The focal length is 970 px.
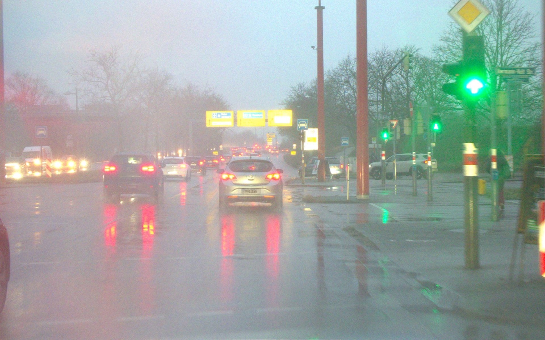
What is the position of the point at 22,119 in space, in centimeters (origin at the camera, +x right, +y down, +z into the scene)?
(-1144, -215, 4490)

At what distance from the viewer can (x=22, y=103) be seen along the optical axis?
4489 cm

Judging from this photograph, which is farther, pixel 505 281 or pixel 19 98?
pixel 19 98

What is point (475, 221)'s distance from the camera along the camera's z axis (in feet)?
31.4

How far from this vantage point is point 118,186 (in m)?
31.9

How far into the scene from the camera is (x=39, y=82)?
4493 cm

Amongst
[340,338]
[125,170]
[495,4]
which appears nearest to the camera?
[340,338]

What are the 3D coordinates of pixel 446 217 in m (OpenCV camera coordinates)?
(1.76, 0.51, 9.72)

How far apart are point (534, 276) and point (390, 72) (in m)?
4.50

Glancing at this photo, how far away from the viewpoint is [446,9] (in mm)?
12892

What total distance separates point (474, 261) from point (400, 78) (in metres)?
4.13

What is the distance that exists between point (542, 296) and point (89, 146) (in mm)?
44036

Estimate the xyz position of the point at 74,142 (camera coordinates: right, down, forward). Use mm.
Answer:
(-9177, -1114, 45491)

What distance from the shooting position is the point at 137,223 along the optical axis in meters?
31.9

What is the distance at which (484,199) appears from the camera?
9.49 metres

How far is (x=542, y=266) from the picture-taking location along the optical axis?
940cm

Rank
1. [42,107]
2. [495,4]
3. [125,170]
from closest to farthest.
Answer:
1. [495,4]
2. [125,170]
3. [42,107]

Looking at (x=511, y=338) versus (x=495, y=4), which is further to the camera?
(x=495, y=4)

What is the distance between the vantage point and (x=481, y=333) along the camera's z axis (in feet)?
31.1

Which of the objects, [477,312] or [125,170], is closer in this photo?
[477,312]

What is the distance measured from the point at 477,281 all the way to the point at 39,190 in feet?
124

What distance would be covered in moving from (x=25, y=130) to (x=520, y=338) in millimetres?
38280

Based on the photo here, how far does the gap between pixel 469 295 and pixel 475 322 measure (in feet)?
0.88
